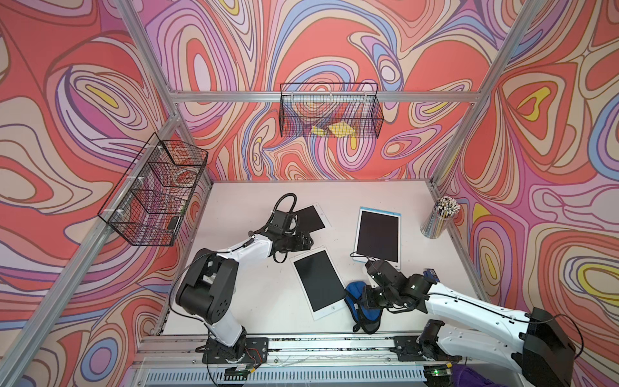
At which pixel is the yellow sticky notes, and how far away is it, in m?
(339, 128), 0.927 m
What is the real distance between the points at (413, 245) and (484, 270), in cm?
27.1
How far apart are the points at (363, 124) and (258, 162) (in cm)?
53.5
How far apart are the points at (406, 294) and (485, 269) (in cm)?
56.5
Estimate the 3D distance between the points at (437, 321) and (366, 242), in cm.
39.4
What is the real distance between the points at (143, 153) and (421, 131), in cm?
109.4
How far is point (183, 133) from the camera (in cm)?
101.5
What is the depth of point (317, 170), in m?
1.227
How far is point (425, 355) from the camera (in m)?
0.723
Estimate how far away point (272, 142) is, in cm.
109.3
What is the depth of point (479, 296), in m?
0.882
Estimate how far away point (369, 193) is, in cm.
119.2
